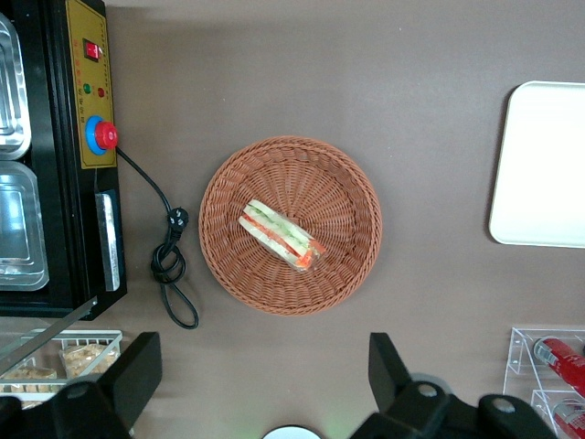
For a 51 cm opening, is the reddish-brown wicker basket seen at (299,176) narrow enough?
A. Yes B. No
A
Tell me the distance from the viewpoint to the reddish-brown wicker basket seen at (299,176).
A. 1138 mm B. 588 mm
B
